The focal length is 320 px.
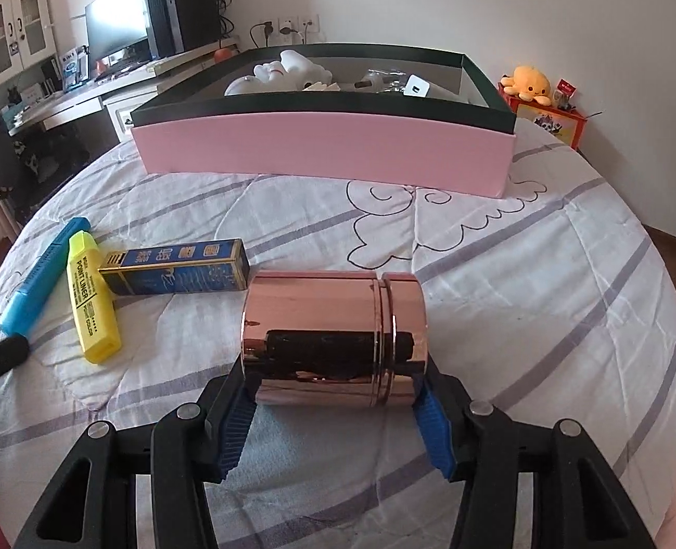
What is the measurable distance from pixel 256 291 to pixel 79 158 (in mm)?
1943

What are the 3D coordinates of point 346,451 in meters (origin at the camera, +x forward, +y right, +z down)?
(0.093, 0.003, 0.057)

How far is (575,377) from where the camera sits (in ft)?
0.327

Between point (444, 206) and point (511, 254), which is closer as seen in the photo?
point (511, 254)

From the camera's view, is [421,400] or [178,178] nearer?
[421,400]

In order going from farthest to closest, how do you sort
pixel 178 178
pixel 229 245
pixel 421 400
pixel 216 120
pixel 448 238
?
pixel 178 178 → pixel 216 120 → pixel 448 238 → pixel 229 245 → pixel 421 400

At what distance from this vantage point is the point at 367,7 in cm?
88.9

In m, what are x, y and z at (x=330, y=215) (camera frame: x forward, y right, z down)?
(0.175, -0.004, -0.032)

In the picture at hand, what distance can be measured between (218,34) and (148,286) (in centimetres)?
135.4

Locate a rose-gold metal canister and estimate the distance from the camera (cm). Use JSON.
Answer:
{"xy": [335, 335], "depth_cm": 8.6}

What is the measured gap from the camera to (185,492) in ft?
0.156

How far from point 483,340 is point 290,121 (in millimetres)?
159

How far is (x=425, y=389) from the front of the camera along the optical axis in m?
0.089

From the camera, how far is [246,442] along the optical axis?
9.5cm

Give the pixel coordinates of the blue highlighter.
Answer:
(44, 277)

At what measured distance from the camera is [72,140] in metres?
1.201

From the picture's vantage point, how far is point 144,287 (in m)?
0.138

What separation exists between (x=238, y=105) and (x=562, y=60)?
1348 millimetres

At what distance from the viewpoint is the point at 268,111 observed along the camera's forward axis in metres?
0.176
